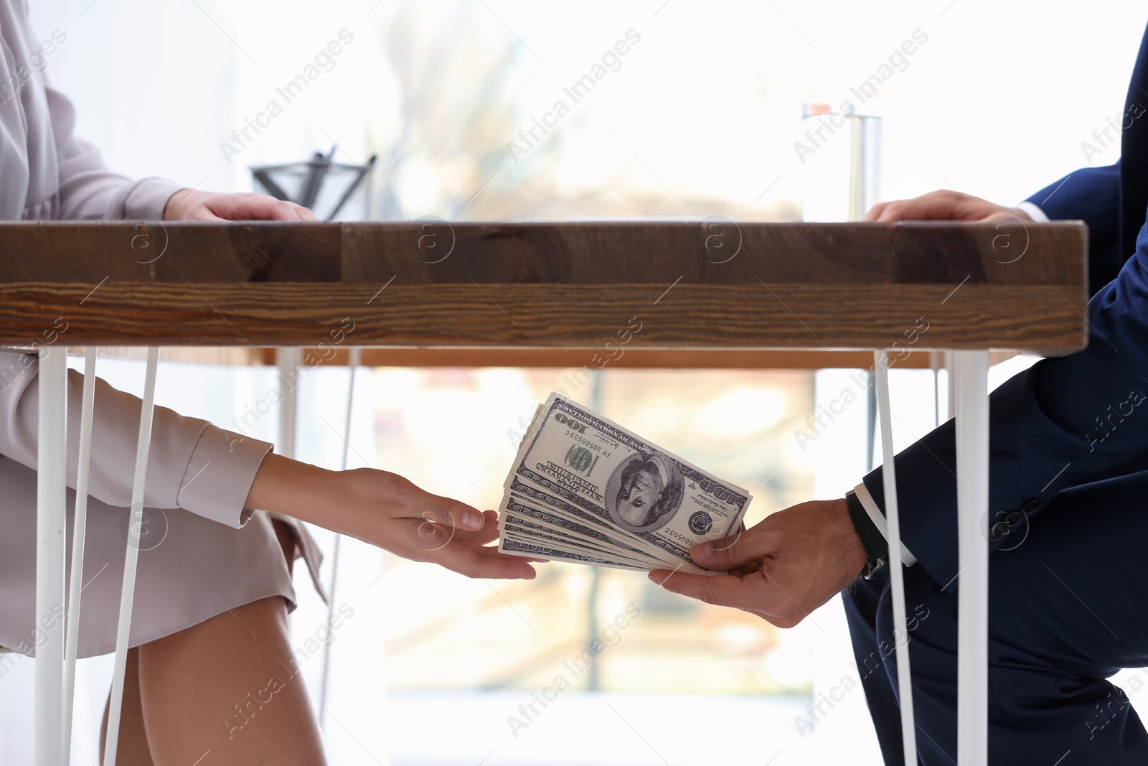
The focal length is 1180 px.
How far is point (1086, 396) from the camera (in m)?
0.715
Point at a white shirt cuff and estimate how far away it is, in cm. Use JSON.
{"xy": [881, 520], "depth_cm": 77.4}
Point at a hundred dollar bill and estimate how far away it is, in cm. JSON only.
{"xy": [625, 479], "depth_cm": 79.0}
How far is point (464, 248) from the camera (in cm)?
59.6
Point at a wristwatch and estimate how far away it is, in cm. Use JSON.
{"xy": [868, 536], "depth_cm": 79.0}
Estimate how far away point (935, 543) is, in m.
0.754
